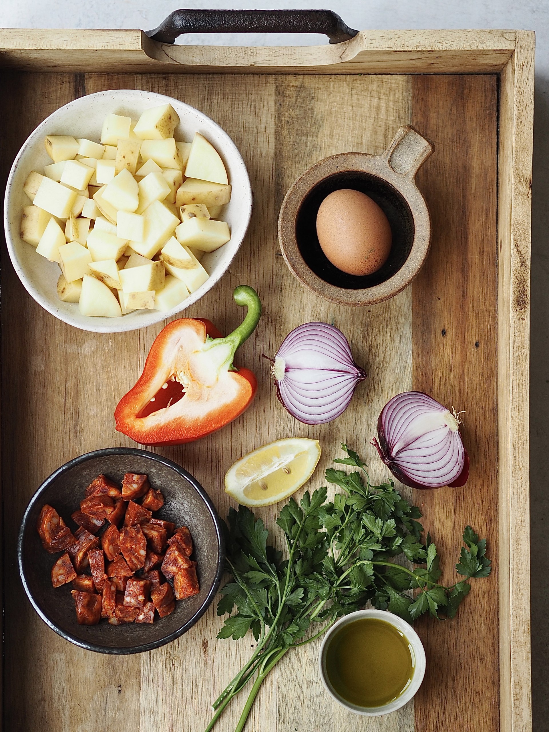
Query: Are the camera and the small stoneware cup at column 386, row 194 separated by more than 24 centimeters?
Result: Yep
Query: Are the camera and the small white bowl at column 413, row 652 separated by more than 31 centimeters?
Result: Yep
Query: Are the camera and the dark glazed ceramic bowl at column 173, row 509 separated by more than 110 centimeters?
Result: Nope
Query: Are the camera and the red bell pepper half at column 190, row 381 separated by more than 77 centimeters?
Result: Nope
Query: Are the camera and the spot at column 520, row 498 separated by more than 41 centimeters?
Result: Yep
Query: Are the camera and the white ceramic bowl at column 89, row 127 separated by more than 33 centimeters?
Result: Yep
